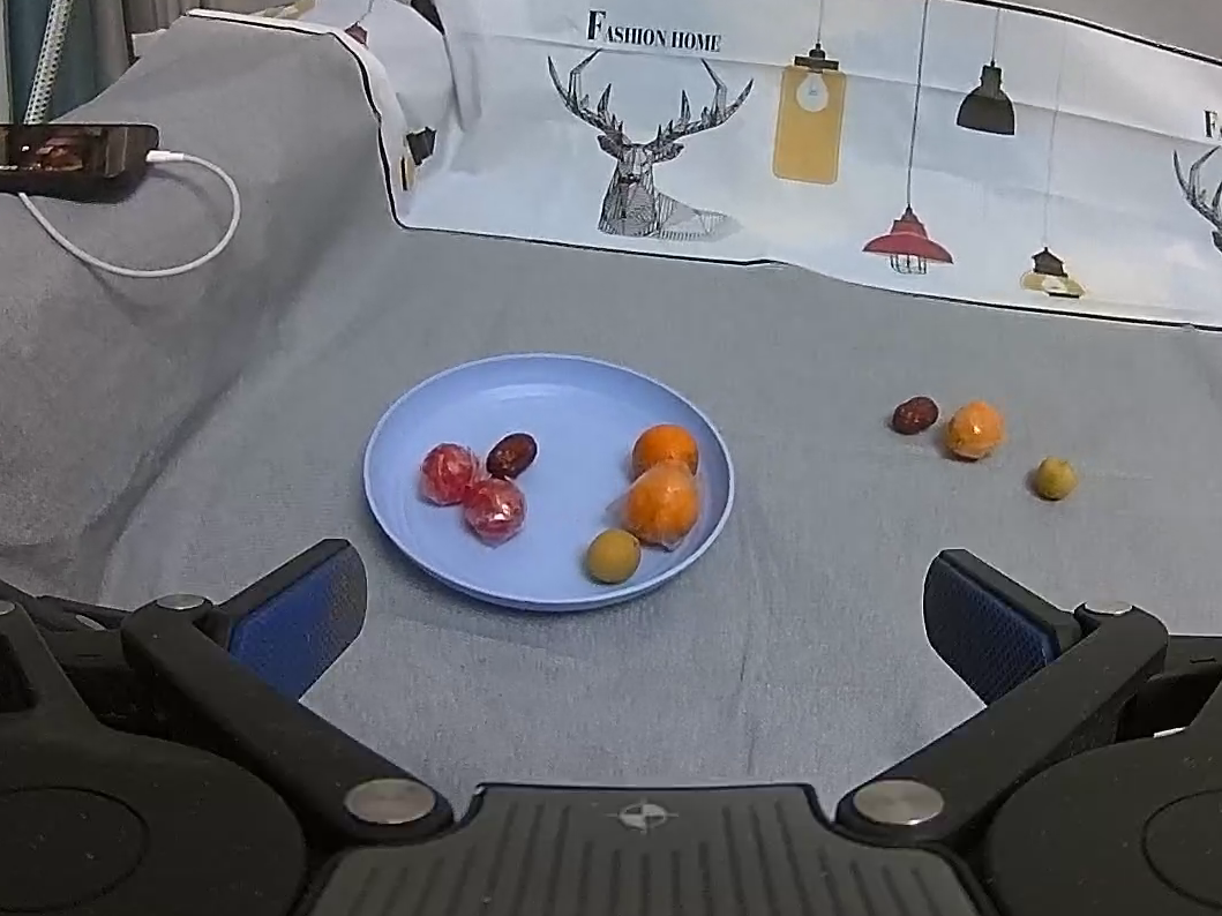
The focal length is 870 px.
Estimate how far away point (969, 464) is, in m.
0.521
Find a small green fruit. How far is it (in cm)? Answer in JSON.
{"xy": [1056, 479], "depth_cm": 48.7}
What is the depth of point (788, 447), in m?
0.528
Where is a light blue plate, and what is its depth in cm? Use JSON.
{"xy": [425, 534], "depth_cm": 43.2}
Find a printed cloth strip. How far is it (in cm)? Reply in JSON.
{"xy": [886, 154], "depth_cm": 77.2}
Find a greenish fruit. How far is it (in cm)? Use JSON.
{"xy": [615, 557], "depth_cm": 41.5}
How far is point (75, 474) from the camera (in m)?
0.361
